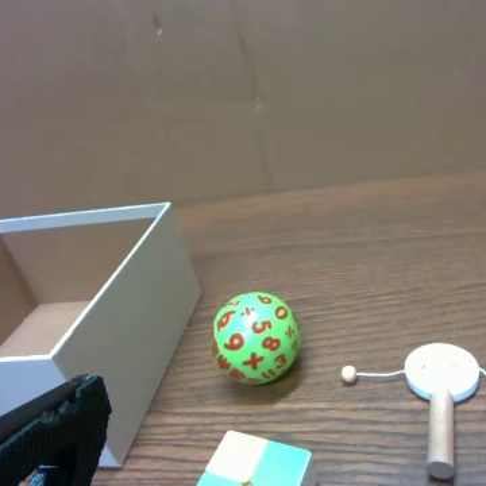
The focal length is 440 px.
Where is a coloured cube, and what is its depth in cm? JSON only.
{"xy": [255, 463], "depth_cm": 22.0}
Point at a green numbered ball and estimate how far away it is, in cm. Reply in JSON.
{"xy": [255, 339], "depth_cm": 29.5}
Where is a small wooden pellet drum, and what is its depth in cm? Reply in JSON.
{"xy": [443, 388], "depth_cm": 28.9}
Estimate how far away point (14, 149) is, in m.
0.615
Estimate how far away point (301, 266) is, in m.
0.460
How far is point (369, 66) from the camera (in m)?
0.540
